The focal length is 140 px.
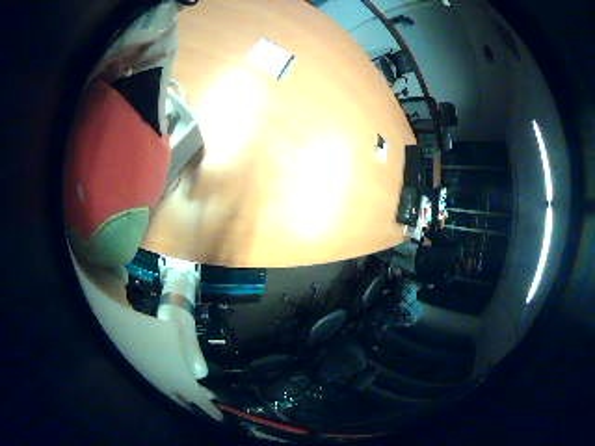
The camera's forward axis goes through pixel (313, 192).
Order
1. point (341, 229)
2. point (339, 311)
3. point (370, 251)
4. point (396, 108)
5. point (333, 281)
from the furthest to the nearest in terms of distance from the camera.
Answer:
point (333, 281), point (339, 311), point (396, 108), point (370, 251), point (341, 229)

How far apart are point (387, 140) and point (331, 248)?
820 millimetres

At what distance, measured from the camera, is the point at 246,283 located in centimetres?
41.3

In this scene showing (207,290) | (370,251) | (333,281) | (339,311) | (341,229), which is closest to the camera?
(207,290)

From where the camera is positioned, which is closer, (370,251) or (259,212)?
(259,212)

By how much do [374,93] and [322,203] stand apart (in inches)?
32.96

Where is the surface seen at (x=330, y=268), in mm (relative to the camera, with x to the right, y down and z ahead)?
(220, 1057, 1725)

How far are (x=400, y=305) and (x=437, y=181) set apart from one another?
317.2 centimetres

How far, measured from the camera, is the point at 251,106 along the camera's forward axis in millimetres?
354

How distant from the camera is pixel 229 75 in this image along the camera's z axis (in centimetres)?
29.4

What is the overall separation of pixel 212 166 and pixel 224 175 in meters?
0.039

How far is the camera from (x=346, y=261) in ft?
6.344

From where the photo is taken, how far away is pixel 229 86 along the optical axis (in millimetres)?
302

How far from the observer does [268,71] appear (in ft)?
1.197

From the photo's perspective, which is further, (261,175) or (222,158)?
(261,175)

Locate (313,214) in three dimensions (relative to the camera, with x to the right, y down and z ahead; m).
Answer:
(-0.002, 0.093, 0.531)

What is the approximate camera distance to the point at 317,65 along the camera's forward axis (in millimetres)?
480

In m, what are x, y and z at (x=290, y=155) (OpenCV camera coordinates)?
(-0.076, -0.118, 0.451)

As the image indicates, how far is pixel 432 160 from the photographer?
2867 millimetres

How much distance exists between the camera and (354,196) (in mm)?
678

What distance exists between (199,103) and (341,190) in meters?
0.603

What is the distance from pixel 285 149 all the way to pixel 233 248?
34.7 centimetres

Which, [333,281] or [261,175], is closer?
[261,175]
